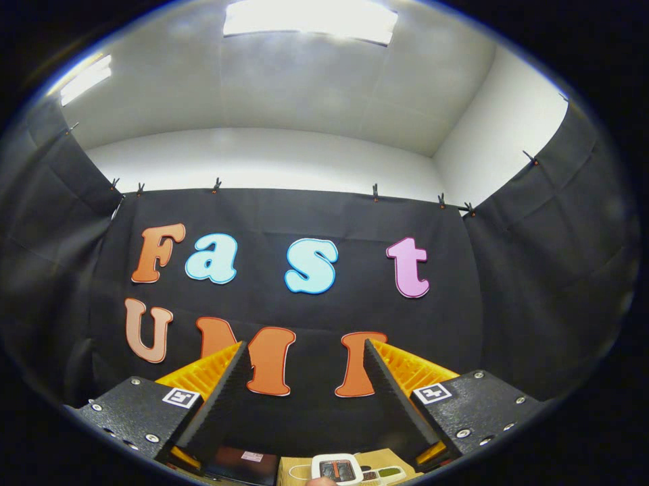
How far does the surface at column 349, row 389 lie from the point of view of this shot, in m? 0.539
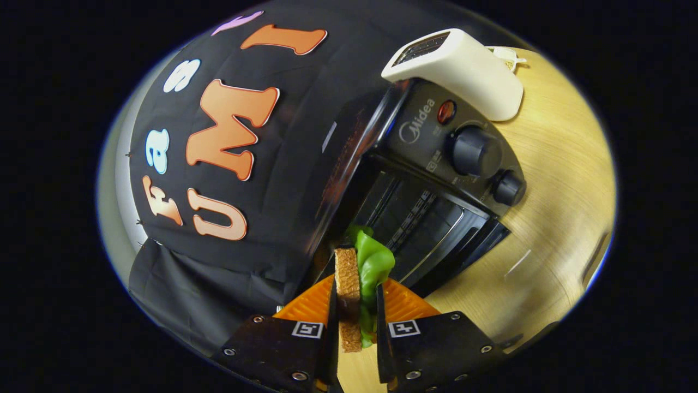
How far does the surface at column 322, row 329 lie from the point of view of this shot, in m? 0.062
